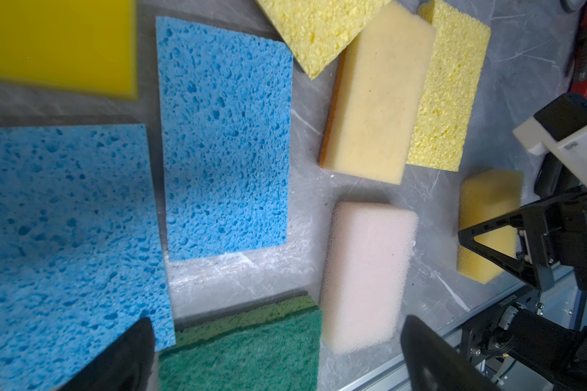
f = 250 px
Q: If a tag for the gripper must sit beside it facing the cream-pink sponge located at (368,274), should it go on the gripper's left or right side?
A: right
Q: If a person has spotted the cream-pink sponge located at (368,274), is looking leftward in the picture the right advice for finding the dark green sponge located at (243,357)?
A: yes
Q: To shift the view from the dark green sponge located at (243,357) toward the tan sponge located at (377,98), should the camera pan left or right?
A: right
